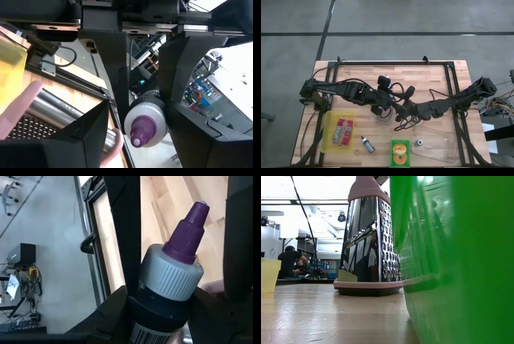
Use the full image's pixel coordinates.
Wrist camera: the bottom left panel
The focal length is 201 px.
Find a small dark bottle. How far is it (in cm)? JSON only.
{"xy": [154, 323], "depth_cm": 8.0}
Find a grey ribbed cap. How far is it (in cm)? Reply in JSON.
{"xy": [173, 270], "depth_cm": 7.7}
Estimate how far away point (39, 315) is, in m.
2.78
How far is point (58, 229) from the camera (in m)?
2.65
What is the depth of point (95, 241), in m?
0.62
